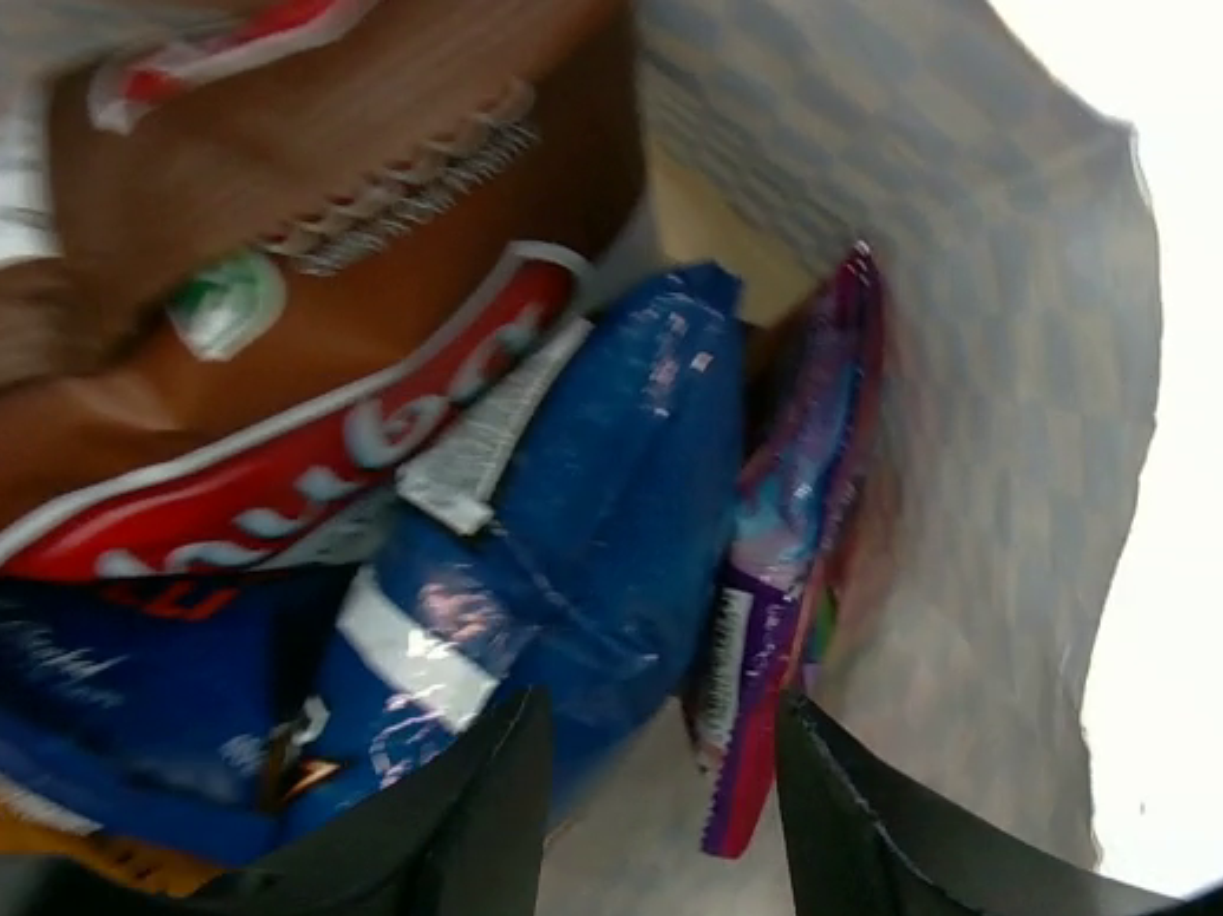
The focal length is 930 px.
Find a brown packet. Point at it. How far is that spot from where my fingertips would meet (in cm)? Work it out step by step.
Where the fingertips would meet: pixel (657, 693), depth ≈ 14.9 cm
Brown packet: pixel (461, 211), depth ≈ 15.1 cm
Ahead = object depth − fingertip depth = 15.1 − 14.9 = 0.2 cm
Right of the fingertips ≈ -3.2 cm
Down from the fingertips ≈ -7.8 cm
Straight-line distance = √(ahead² + right² + down²) = √(0.2² + (-3.2)² + (-7.8)²) = 8.4 cm
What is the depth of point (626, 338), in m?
0.172
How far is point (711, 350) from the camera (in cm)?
17.2
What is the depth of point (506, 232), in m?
0.160
